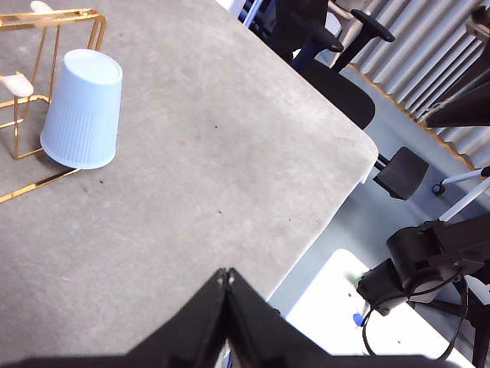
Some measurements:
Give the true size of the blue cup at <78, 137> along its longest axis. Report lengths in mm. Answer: 131mm
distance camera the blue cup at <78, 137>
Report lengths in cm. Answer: 42.4cm
